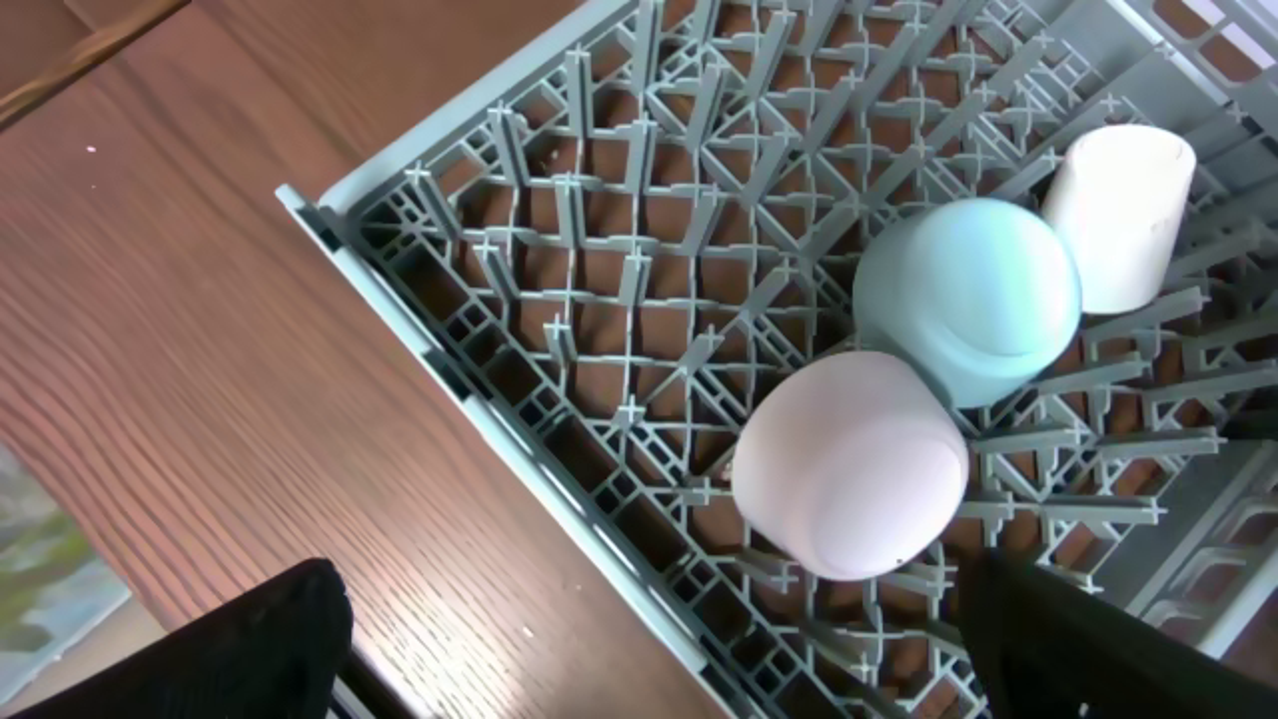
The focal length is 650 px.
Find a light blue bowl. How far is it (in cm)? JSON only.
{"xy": [967, 300], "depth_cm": 32.9}
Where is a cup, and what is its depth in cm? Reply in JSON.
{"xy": [1119, 190], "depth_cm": 33.9}
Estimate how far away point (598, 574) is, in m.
0.379
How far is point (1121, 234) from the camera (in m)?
0.346
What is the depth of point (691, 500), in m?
0.376
